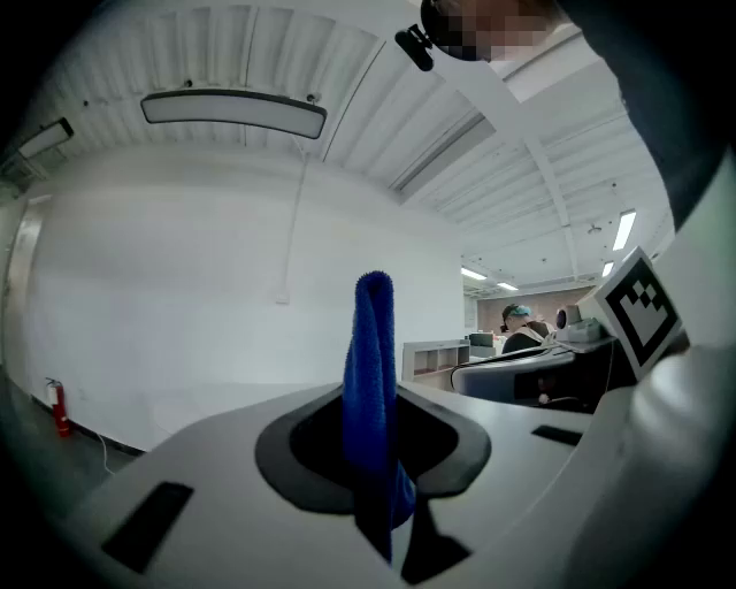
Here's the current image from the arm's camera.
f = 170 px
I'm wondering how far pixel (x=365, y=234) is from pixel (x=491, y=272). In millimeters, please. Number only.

3552

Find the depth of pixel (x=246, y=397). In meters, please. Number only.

0.769

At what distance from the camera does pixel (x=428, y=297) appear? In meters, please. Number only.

1.635

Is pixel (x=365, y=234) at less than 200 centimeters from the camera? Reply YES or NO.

YES.

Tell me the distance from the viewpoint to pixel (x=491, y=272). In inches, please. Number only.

137.4

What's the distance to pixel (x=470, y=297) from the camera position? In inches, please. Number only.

184.5

